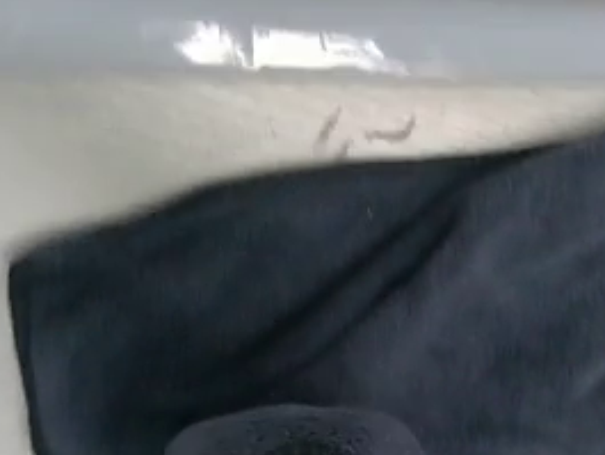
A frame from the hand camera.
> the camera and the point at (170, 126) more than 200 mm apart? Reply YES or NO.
YES
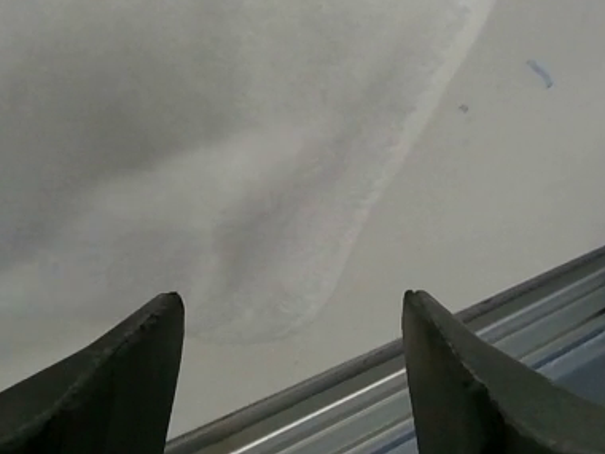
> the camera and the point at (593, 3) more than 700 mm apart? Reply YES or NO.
NO
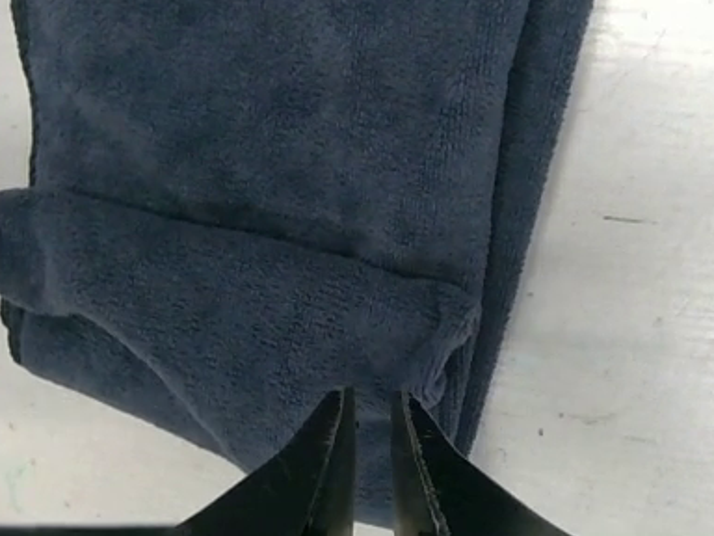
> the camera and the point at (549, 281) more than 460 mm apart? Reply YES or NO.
NO
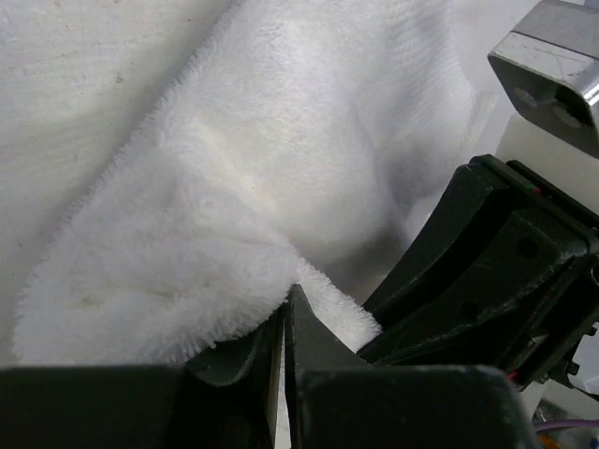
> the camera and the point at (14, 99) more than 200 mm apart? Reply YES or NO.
NO
